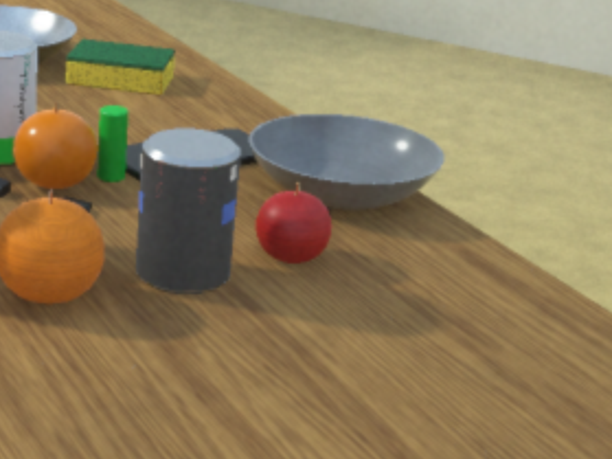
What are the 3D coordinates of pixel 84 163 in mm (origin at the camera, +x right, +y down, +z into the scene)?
(-191, -57, 1220)

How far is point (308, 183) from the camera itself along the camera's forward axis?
3.989 feet

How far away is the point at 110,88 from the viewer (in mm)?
1505

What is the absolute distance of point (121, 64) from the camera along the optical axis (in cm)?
149.2

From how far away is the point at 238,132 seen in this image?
1.396 meters

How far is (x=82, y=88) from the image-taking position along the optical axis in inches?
59.04

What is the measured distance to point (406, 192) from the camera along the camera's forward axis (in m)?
1.237

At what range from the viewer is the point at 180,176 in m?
1.038

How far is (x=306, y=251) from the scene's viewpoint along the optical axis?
112.8 centimetres

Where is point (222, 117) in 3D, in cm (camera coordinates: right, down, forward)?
(-8.5, -11.5, 145.8)
